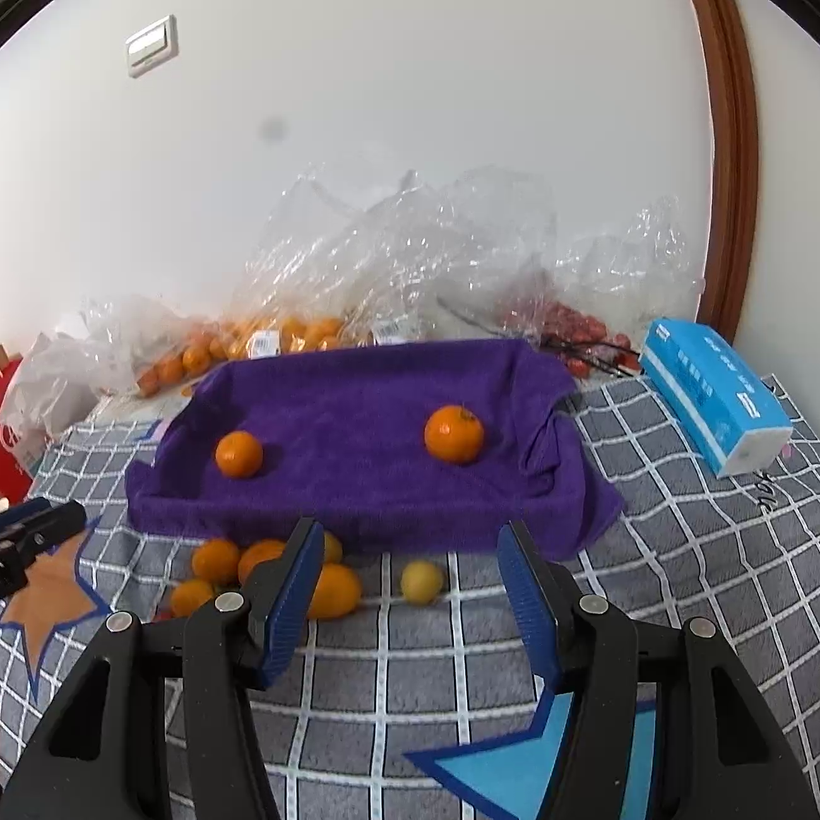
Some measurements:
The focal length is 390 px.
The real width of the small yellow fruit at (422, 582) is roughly 1.1 inches.
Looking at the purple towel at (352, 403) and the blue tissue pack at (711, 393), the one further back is the purple towel.
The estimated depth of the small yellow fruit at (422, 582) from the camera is 8.3 inches.
